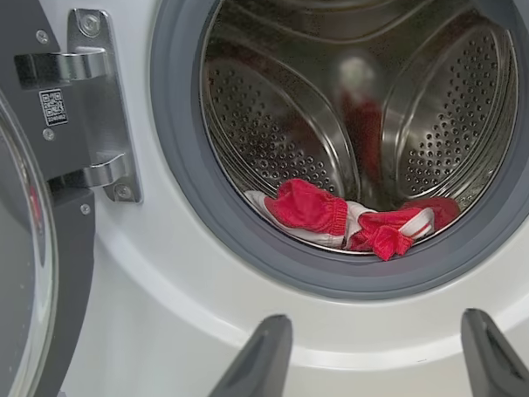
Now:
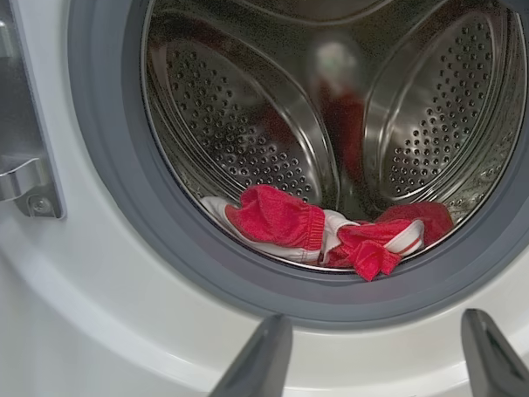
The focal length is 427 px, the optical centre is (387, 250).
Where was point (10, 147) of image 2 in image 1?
[102, 145]
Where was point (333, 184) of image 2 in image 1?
[354, 185]
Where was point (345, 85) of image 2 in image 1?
[364, 95]
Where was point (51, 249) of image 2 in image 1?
[130, 228]
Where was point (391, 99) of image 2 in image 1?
[406, 106]
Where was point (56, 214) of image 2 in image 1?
[135, 199]
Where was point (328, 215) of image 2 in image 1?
[350, 205]
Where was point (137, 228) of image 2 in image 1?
[197, 210]
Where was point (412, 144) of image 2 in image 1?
[425, 146]
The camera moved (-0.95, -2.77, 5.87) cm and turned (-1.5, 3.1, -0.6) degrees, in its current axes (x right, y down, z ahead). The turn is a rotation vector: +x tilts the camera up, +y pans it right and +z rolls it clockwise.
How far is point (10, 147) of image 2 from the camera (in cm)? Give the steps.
Match in image 1: (102, 145)
Lens distortion: too large to triangulate
Depth by eye ~ 22.5 cm
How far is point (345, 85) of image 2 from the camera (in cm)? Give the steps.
Match in image 1: (364, 95)
Lens distortion: small
Corrected for the turn = (364, 95) rotated by (1.5, -3.1, 0.6) degrees = (342, 81)
Shift in y = 81 - 85 = -4 px, too small to triangulate
Depth by eye ~ 51.4 cm
